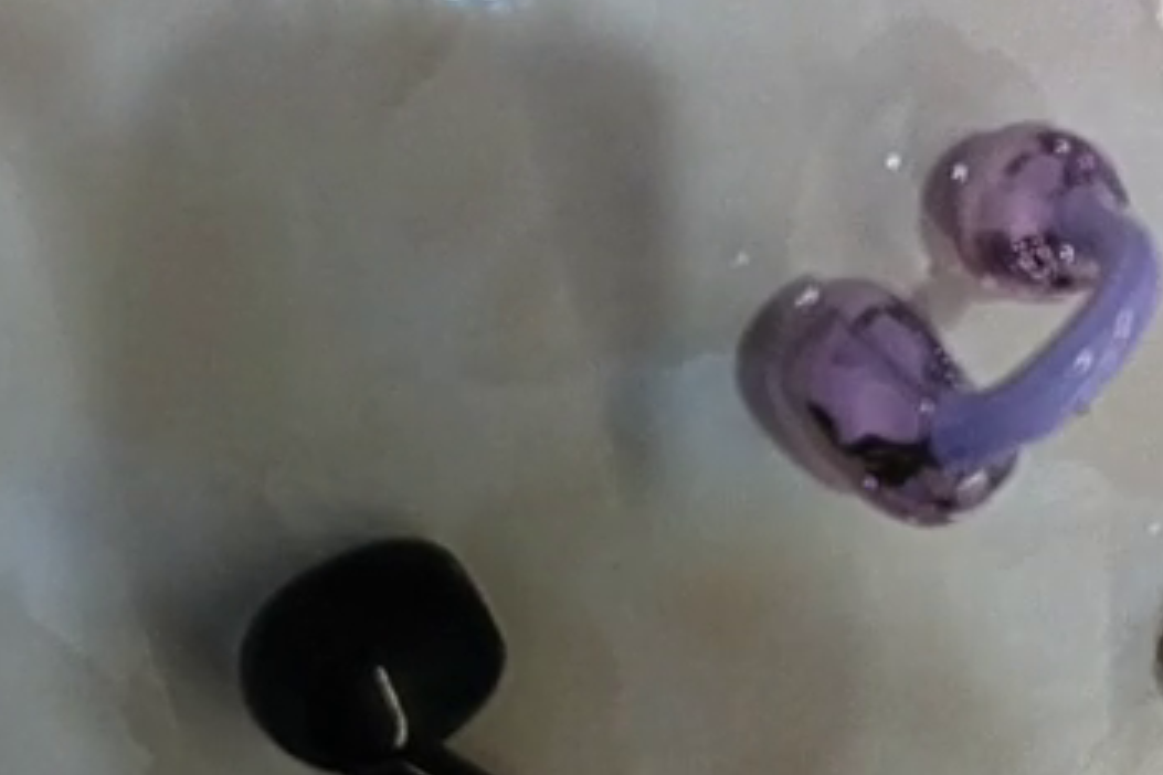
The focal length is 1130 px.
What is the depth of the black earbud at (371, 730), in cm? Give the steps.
Real span ≈ 1.5 cm
Edge pixels: (288, 754), (489, 696)
Apparent span = √((489 - 288)² + (754 - 696)²) = 209 px
Distance from the camera = focal length · real span / apparent span = 1130 · 1.5 / 209 = 8.1 cm
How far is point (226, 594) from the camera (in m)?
0.084
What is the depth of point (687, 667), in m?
0.086
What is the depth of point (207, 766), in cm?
8.9
